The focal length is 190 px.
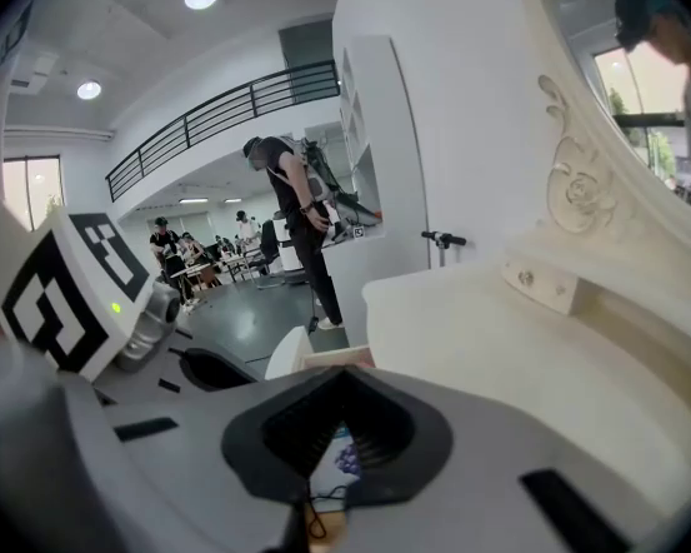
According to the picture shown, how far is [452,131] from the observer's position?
0.532 meters

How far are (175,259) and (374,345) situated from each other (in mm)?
3882

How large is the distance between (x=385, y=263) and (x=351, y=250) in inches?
8.17

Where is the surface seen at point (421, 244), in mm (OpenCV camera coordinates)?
(435, -181, 1025)

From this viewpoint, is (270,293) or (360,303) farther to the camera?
(270,293)

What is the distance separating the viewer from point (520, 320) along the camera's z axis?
235mm

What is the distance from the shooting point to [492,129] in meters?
0.356

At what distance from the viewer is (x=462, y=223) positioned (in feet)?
2.148

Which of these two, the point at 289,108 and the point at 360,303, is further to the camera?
the point at 289,108

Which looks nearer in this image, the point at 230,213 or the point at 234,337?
the point at 234,337

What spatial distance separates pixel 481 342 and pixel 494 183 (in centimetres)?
48.5

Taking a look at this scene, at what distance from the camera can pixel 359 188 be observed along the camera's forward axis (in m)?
1.536

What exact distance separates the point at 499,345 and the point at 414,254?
0.882 metres

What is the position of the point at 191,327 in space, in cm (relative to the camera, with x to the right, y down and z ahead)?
(-206.6, 69.4, 210.2)

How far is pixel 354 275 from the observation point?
3.578 ft

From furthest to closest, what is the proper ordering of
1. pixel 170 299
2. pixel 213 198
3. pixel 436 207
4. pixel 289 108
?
pixel 213 198 > pixel 289 108 > pixel 436 207 > pixel 170 299

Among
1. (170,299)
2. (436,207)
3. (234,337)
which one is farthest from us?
(234,337)

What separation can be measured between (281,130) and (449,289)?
362.2 cm

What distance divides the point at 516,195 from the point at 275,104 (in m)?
4.017

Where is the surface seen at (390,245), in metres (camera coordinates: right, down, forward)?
(0.251, -0.170, 1.026)

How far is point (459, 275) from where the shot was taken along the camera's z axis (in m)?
0.418

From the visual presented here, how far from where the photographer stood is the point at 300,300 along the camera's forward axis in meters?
2.280

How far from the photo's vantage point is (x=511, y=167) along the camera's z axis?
0.348 meters
